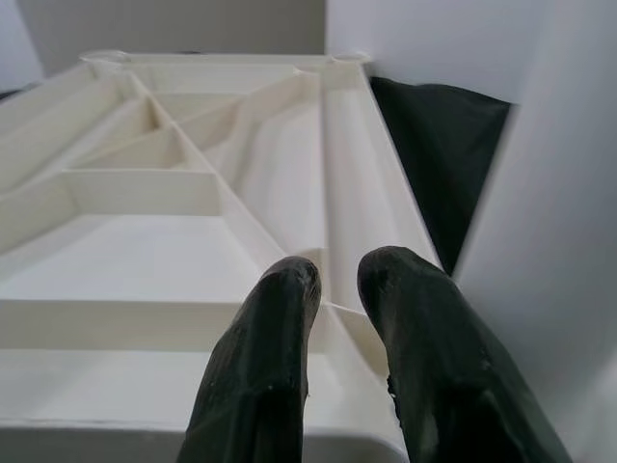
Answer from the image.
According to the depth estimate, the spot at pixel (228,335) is 6.9 centimetres from the camera.
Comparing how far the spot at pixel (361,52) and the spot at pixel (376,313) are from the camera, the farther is the spot at pixel (361,52).
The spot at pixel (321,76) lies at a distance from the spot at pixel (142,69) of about 21.6 centimetres.
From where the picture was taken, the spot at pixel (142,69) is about 45.4 centimetres away.
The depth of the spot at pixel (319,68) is 49.4 centimetres.
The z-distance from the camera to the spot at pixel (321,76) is 49.8 centimetres.
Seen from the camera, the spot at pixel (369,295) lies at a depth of 9.5 centimetres.
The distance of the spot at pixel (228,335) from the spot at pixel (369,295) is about 3.8 centimetres.
